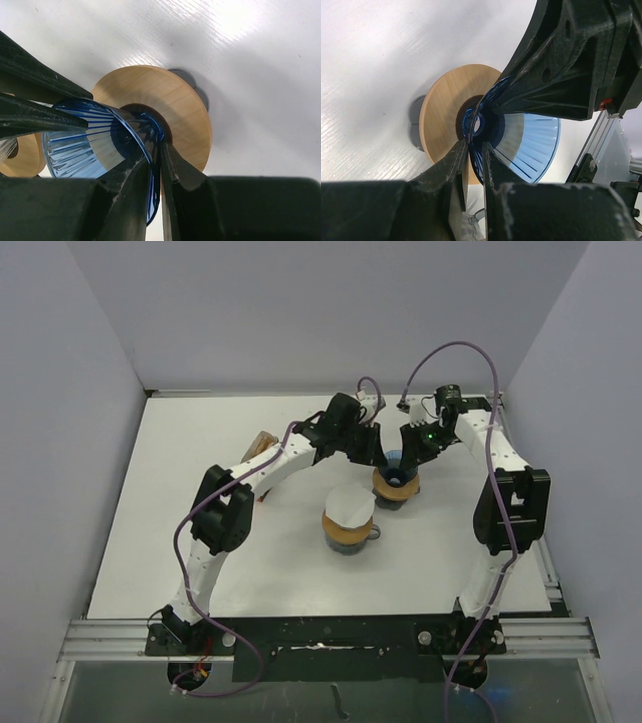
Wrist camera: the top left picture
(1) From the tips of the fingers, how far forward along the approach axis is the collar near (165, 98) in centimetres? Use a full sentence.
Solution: Projected onto the approach axis, the distance from the fingertips to the collar near (165, 98) comes to 2.8 cm.
